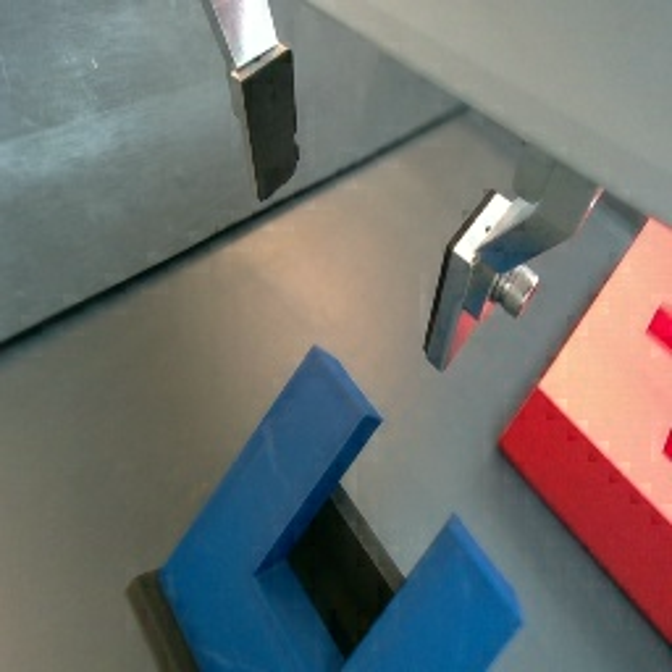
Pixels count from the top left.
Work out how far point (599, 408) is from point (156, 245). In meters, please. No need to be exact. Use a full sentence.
A string stretched from point (599, 408) to point (156, 245) would measure 0.29 m.

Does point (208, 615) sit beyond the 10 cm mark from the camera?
yes

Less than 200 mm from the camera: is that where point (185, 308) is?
no

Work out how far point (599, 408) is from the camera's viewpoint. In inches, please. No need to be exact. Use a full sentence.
In camera coordinates, point (599, 408) has a depth of 9 in.

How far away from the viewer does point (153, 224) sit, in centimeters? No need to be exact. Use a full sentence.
Point (153, 224) is at a depth of 28 cm.

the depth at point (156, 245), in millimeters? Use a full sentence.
Measured from the camera, point (156, 245) is 283 mm away.

